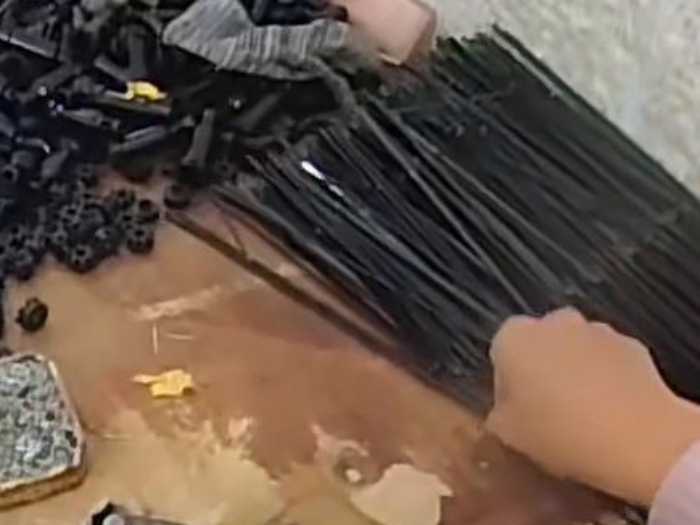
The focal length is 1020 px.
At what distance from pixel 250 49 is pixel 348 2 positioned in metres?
0.156

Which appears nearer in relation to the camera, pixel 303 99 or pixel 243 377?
pixel 243 377

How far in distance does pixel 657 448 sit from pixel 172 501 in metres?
0.232

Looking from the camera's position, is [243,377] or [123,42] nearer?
[243,377]

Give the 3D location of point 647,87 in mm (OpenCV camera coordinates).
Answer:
(184, -109, 665)

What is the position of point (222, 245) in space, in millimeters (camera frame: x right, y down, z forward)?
(-84, -11, 657)

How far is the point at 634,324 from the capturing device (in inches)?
23.19

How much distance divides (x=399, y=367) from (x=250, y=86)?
0.942 ft

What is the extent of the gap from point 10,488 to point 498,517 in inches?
9.54

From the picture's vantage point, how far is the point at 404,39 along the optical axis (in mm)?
803

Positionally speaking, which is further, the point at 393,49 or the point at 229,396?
the point at 393,49

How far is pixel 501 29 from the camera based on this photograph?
0.761 m

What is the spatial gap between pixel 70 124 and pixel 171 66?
0.098 m

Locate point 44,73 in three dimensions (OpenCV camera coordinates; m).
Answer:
(-0.223, -0.138, 0.724)

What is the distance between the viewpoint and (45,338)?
585 mm

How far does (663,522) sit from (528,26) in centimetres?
42.0

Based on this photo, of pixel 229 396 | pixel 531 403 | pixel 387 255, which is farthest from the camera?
pixel 387 255

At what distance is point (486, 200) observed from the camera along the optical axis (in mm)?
656

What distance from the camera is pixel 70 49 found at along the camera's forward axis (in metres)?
0.741

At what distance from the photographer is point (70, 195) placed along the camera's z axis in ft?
2.179

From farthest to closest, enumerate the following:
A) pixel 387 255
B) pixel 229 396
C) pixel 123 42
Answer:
pixel 123 42
pixel 387 255
pixel 229 396

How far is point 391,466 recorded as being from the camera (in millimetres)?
538

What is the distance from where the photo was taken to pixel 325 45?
2.509 ft
